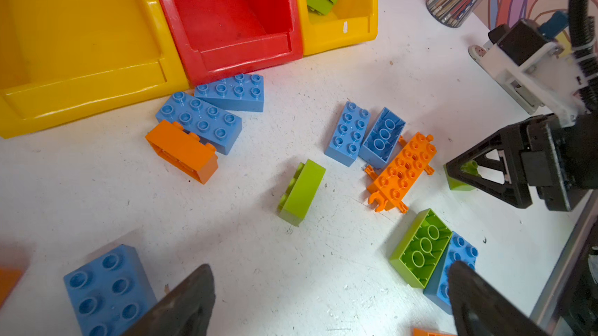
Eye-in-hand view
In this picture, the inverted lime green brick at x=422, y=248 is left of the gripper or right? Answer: right
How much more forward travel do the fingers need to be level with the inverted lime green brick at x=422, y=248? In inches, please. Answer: 3.6
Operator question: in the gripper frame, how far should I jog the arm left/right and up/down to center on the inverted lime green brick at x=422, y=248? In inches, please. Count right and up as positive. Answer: 3.5, -3.6
